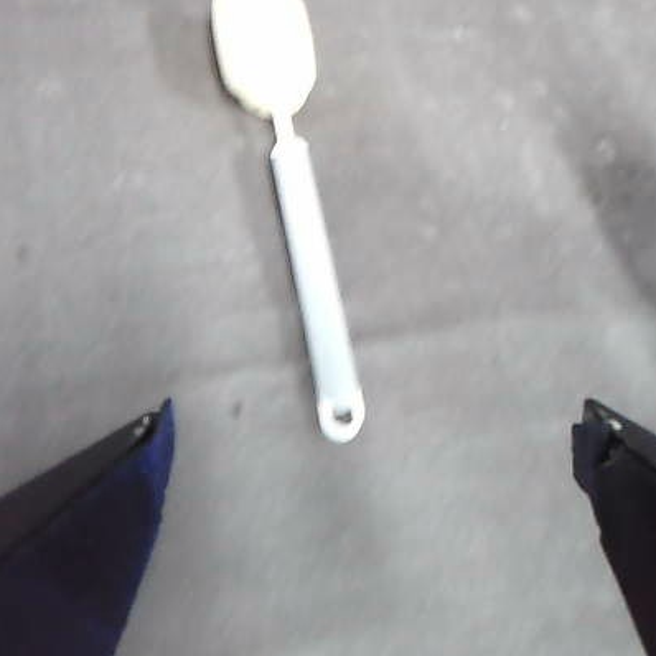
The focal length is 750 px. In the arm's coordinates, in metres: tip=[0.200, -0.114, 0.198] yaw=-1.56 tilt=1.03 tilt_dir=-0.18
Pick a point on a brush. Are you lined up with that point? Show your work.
Brush: at (307, 259)
Going straight down, the gripper lands at: (228, 646)
Offset right in the image ≈ 0.017 m
Offset up in the image ≈ 0.170 m
Image right, in the arm's axes = (cos(yaw), sin(yaw)) = (cos(-1.56), sin(-1.56)) = (0.011, -1.000)
Image up, in the arm's axes = (-sin(yaw), cos(yaw)) = (1.000, 0.011)
Move = offset right · image right + offset up · image up = 0.017 · (0.011, -1.000) + 0.170 · (1.000, 0.011) = (0.170, -0.015) m
Goal = tip + move = (0.200, -0.114) + (0.170, -0.015) = (0.370, -0.129) m
Distance to move = √(0.170² + (-0.015)²) = 0.171 m
Lined up (within 0.02 m)? 0.171 ≥ 0.02, so no
